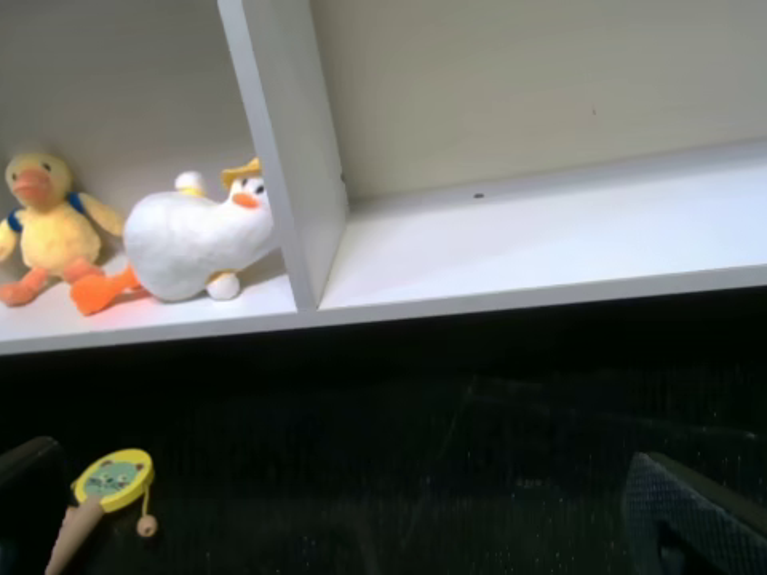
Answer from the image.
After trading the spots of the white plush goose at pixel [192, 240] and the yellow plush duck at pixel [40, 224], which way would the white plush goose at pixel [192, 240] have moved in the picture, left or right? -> left
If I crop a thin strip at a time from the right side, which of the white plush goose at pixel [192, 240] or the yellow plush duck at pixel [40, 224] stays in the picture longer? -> the yellow plush duck
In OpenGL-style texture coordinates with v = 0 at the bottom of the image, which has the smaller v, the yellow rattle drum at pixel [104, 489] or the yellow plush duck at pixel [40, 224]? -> the yellow rattle drum
